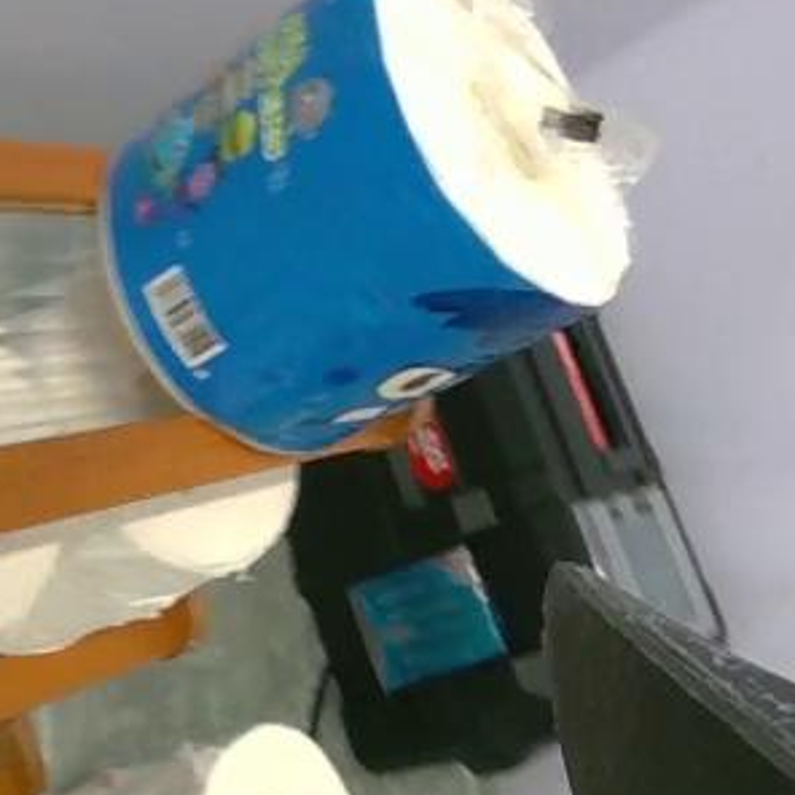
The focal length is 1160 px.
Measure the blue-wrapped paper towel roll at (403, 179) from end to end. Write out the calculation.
Real size ~ 14.0 cm
Edges: (145, 351), (563, 73)
Size in the image = sqrt((563 - 145)**2 + (351 - 73)**2) = 502 px
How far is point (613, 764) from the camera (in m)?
0.12
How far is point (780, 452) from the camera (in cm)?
77.6
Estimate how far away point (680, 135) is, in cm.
81.3
